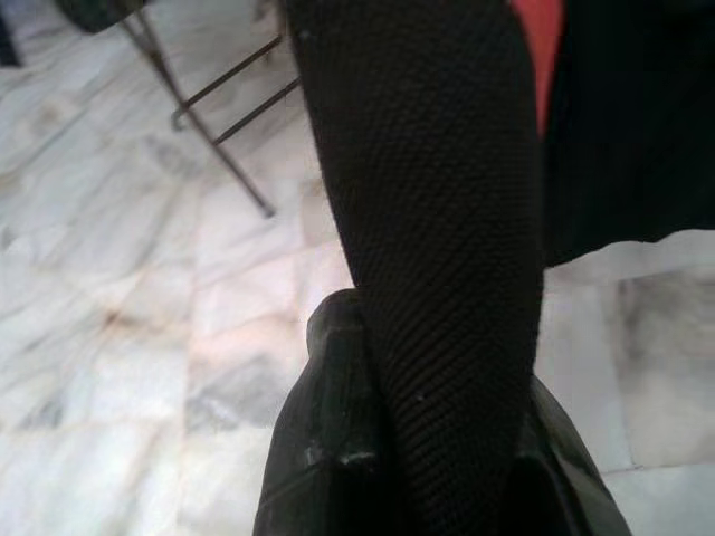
Prompt: Work out how far the point at <237, 391> is from the point at <134, 407>. Measure in cm. A rough figure will do. Don't use digits.
Response: twenty-three centimetres

Prompt: I'm trying to tell which is farther from the camera, the point at <634, 444> or the point at <630, 300>.
Response: the point at <630, 300>

Prompt: how far the point at <630, 300> from the point at <655, 451>
Measure in cm. A rough figure will do. Don't use digits.
Response: twenty-seven centimetres

